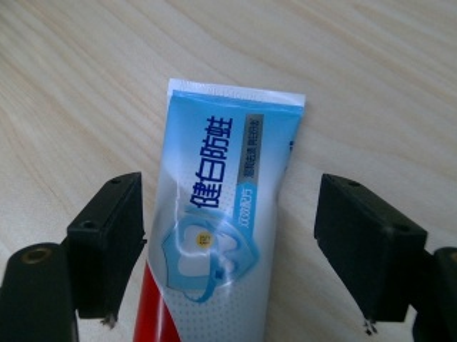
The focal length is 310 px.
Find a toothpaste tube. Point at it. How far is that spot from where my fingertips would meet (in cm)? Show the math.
Where the fingertips would meet: at (224, 189), depth ≈ 11.2 cm
Toothpaste tube: at (232, 124), depth ≈ 12.7 cm
Ahead = object depth − fingertip depth = 12.7 − 11.2 = 1.5 cm
Right of the fingertips ≈ 0.5 cm
Down from the fingertips ≈ -2.5 cm
Total distance = √(ahead² + right² + down²) = √(1.5² + 0.5² + (-2.5)²) = 3.0 cm
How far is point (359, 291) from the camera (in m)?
0.078
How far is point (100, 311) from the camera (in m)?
0.071
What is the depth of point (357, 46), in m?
0.147
